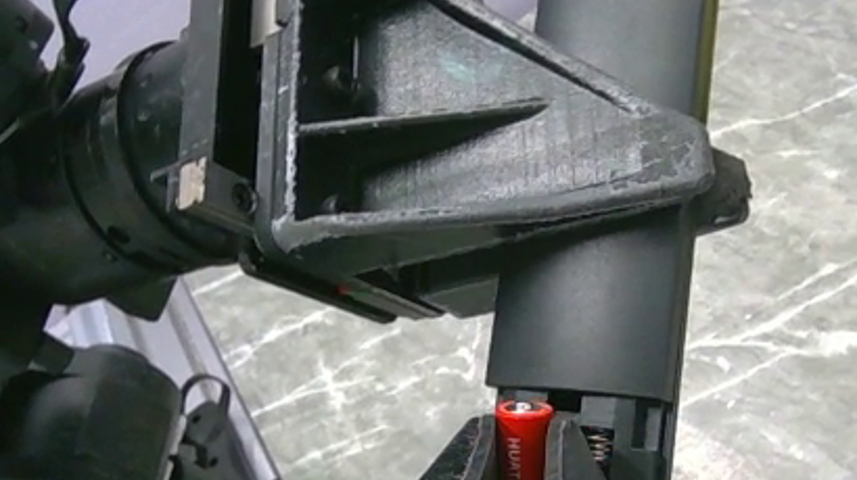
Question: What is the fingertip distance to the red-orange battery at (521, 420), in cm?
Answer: approx. 1.0 centimeters

